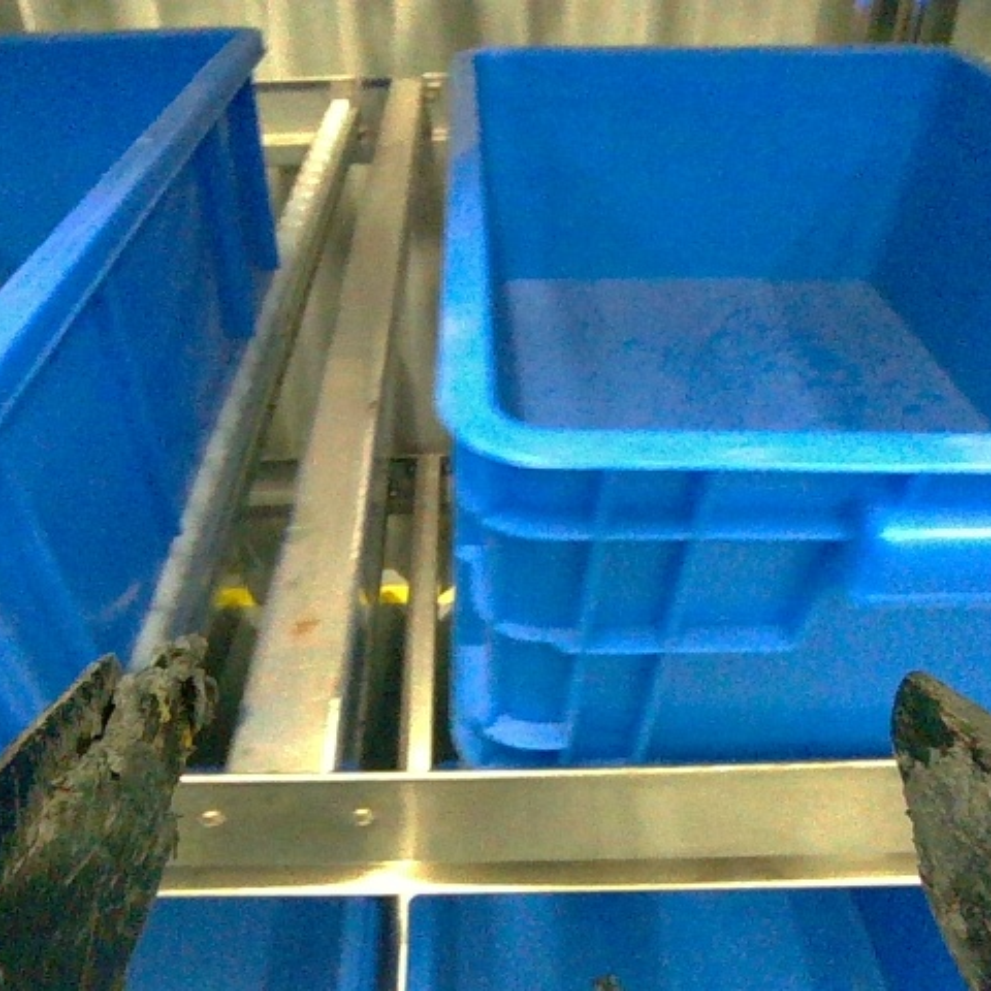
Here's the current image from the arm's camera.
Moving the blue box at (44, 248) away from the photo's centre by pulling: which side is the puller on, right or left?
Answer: left
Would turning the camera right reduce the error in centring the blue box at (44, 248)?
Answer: no
